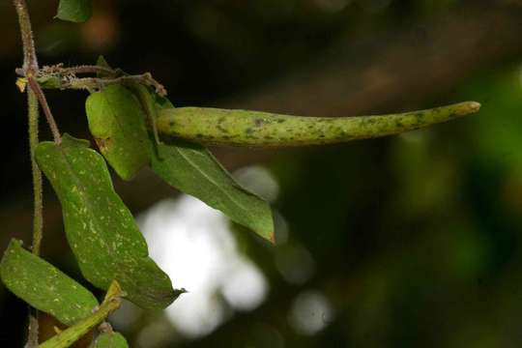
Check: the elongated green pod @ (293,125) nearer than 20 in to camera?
Yes.
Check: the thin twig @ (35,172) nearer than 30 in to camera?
Yes.
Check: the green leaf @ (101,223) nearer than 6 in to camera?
No.
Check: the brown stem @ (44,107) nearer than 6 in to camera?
No.
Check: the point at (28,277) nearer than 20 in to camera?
Yes.
